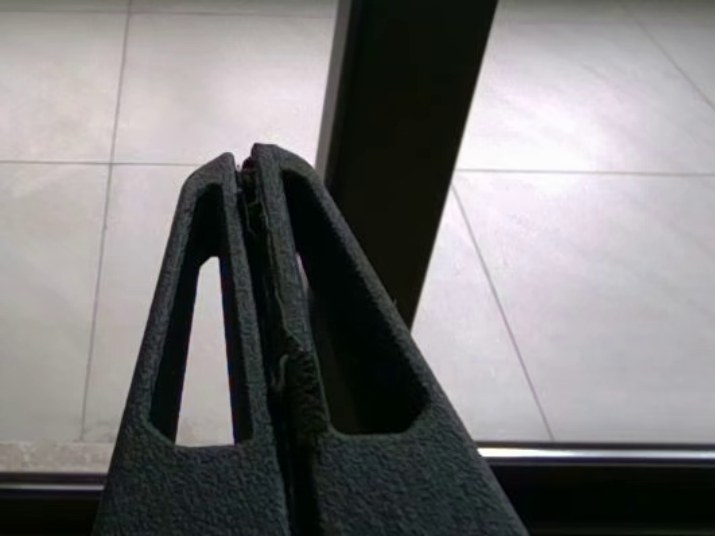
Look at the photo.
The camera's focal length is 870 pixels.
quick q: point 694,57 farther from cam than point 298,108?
Yes
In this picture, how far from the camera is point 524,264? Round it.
1.4 m
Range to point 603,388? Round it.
1.2 m
